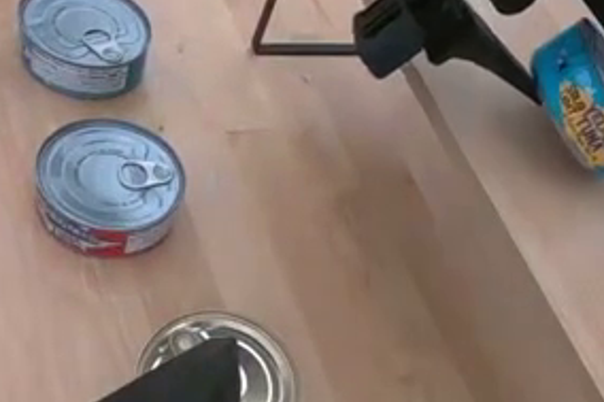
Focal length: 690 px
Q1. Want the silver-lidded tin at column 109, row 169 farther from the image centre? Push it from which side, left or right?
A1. right

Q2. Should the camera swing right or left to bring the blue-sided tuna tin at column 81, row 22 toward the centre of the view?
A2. left

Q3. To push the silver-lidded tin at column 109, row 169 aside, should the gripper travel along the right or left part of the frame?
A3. left

